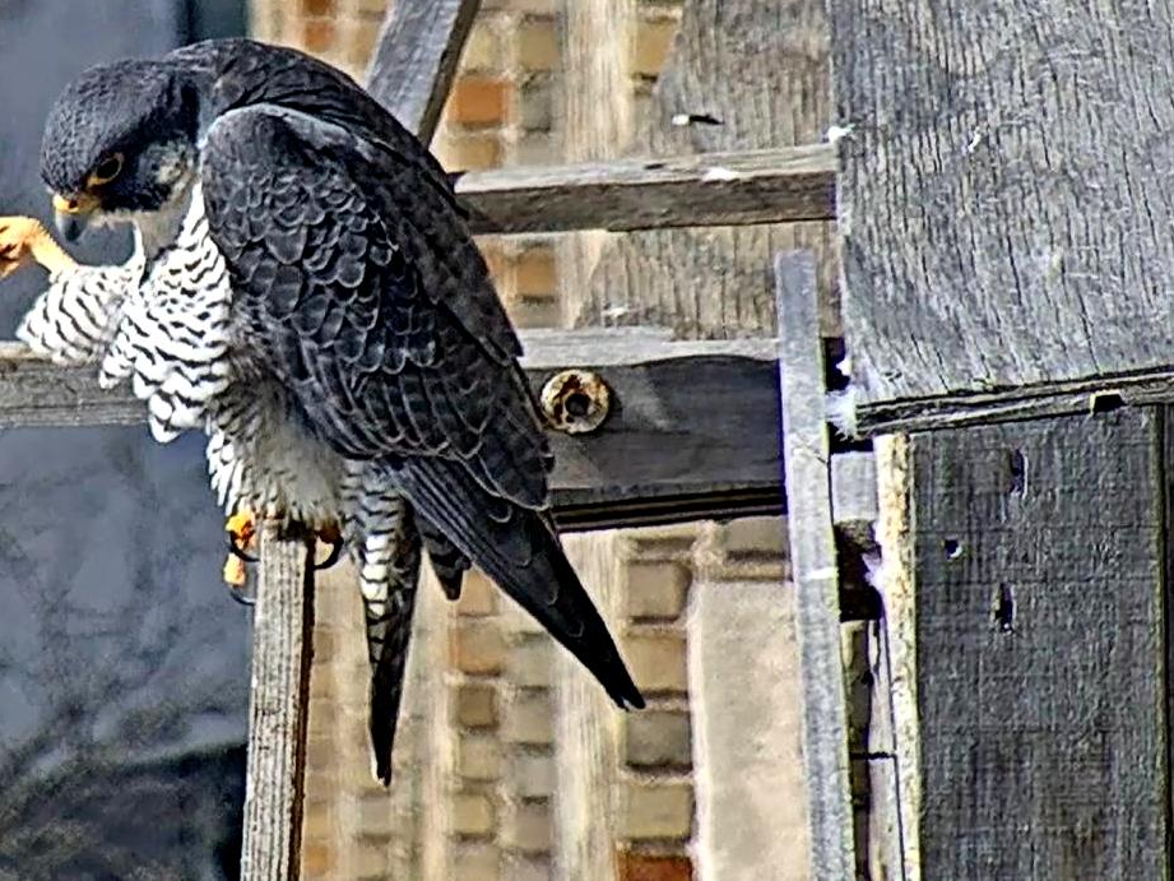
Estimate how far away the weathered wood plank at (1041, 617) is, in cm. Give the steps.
Edges: (1038, 420), (1050, 880)
True size ≈ 20.9 cm
Size in the image = √((1050 - 1038)² + (880 - 420)²) = 460 px
Focal length ≈ 27210 px
Distance from the camera = focal length · true size / size in the image = 27210 · 20.9 / 460 = 1236.3 cm
